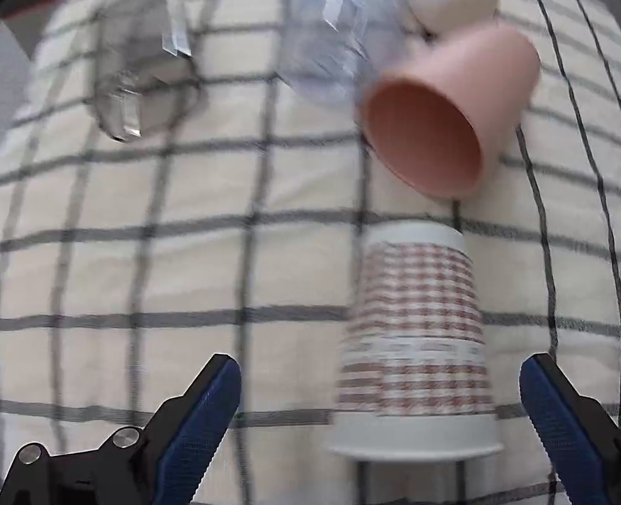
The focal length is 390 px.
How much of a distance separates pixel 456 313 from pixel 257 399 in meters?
0.11

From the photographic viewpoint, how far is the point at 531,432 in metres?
0.18

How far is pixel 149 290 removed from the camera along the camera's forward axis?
20.2 cm

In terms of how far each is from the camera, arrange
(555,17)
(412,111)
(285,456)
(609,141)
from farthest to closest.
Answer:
(555,17) > (609,141) > (412,111) > (285,456)

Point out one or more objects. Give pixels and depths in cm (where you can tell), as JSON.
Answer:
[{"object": "clear square container", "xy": [140, 73]}, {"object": "checked blanket", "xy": [134, 268], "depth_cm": 20.6}, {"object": "clear plastic bottle", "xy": [347, 16]}, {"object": "patterned paper cup", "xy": [417, 337], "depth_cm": 13.4}, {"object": "pink cup", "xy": [448, 110]}]

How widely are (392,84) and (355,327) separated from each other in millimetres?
116

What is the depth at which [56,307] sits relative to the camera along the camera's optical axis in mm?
200

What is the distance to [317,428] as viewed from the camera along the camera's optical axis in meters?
0.18

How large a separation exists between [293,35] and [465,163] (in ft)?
0.40

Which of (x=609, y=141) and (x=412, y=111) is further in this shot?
(x=609, y=141)

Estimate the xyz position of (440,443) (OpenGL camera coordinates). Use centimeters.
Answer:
(4.1, -6.5, -11.4)

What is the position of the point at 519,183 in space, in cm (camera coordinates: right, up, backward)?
(13.3, 4.5, -21.9)

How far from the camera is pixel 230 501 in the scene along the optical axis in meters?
0.17

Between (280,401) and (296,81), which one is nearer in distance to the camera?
(280,401)

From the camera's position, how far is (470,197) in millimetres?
216

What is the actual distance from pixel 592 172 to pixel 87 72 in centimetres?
39.9

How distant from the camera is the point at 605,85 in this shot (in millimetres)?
248

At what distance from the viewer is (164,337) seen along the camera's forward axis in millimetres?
195
